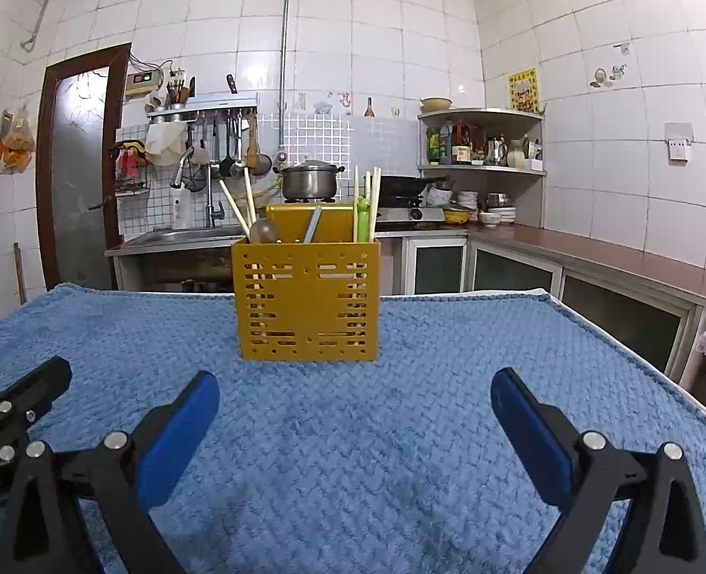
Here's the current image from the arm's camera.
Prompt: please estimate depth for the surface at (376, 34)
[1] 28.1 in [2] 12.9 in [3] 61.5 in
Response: [3] 61.5 in

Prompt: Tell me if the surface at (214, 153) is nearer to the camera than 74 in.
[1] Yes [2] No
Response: [1] Yes

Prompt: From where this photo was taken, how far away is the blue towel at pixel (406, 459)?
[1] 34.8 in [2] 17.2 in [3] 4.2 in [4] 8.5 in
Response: [4] 8.5 in

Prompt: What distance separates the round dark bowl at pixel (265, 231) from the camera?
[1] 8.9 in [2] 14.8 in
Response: [2] 14.8 in

